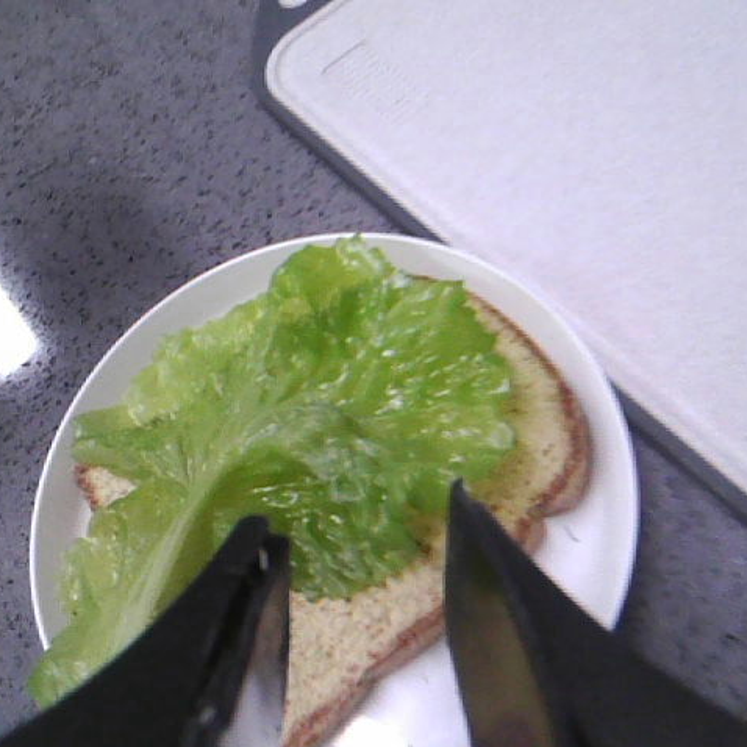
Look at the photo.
Suppose the robot wants the plate near (x=588, y=553) dead centre in its view. Should it rotate the camera right or left?
right

Moving the plate near (x=588, y=553) which way, left or right, would make it less off-centre in the picture?
left

